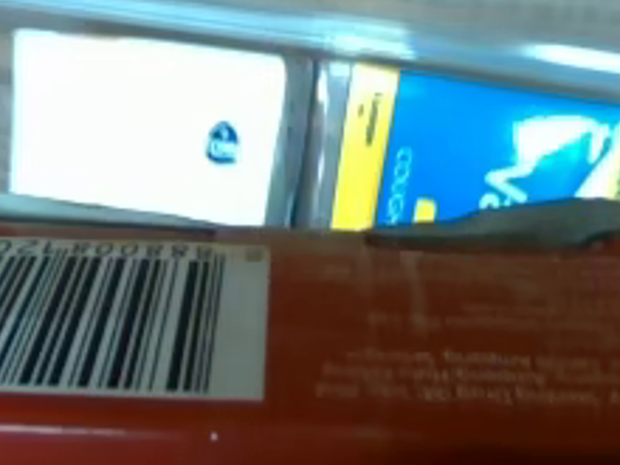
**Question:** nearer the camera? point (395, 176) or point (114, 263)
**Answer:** Point (114, 263)

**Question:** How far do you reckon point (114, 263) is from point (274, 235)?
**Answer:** Approximately 13 millimeters

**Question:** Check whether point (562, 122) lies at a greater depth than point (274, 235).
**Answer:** Yes

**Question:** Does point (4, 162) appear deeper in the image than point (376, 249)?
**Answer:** Yes

